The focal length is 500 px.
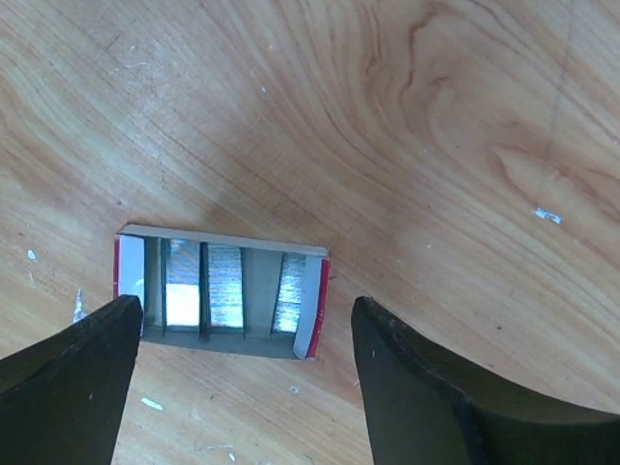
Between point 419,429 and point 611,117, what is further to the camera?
point 611,117

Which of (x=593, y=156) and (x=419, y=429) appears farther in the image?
(x=593, y=156)

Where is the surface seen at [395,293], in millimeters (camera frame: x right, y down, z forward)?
(28, 21, 171)

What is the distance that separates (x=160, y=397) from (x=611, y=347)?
0.16 metres

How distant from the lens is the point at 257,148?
6.06 inches

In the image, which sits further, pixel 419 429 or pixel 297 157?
pixel 297 157

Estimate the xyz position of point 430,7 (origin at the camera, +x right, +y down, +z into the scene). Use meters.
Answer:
(0.033, -0.063, 0.143)

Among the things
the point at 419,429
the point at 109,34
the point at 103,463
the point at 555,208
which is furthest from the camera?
the point at 555,208

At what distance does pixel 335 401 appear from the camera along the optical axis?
184 millimetres

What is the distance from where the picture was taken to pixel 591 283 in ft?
0.56

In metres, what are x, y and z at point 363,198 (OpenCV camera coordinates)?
(0.017, -0.011, 0.160)

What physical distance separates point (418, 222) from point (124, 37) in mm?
106

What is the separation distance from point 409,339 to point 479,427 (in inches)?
1.81

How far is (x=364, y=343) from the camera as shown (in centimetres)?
13.3

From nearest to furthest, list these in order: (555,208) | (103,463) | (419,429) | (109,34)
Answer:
(419,429), (103,463), (109,34), (555,208)

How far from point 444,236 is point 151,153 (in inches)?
3.81

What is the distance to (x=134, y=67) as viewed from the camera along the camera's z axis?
14.5 cm

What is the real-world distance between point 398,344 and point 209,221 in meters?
0.08

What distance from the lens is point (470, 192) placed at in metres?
0.16

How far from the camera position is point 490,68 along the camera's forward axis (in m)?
0.15

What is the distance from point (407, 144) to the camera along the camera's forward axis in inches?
6.10

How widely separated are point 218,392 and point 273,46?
0.12 m

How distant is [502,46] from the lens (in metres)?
0.15
